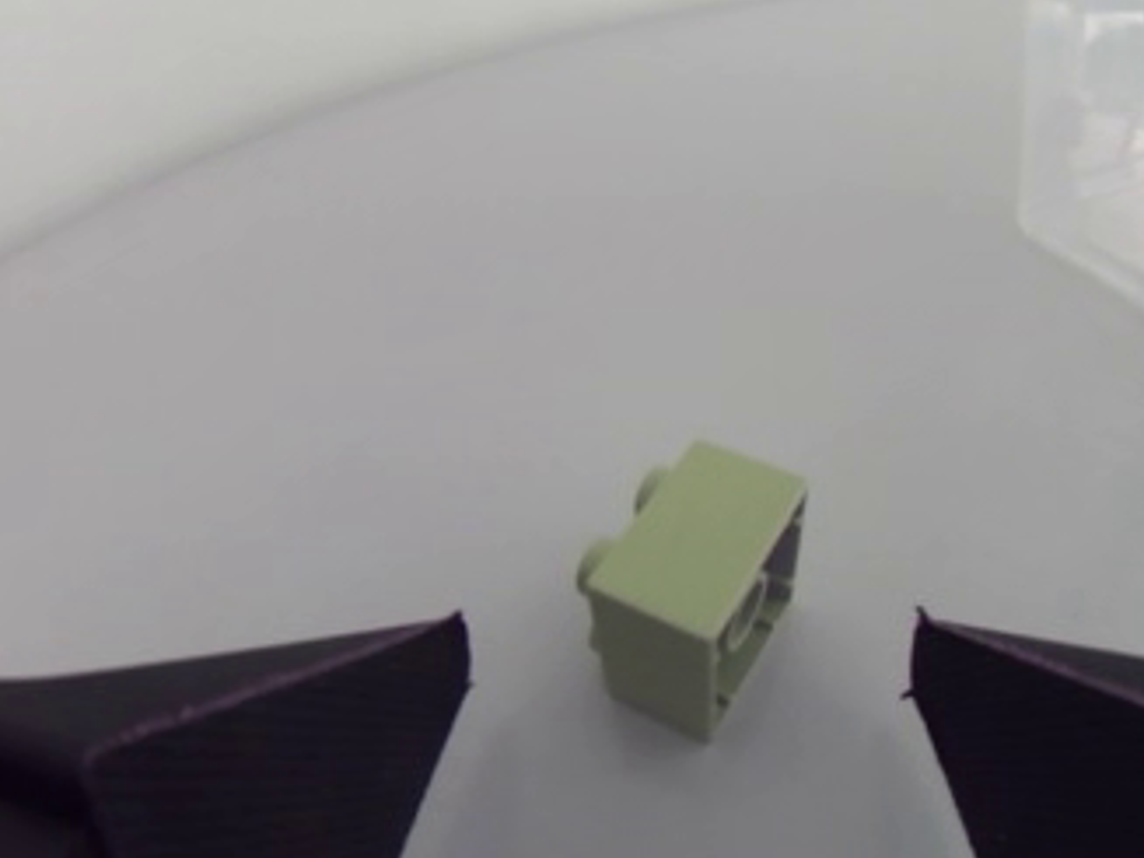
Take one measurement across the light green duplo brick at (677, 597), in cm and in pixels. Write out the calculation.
Real size ≈ 4.2 cm
Edge pixels: (626, 700), (748, 456)
Apparent size = √((748 − 626)² + (700 − 456)²) = 273 px
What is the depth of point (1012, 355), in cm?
18.6
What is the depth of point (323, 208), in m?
0.254
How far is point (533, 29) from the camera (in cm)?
38.7
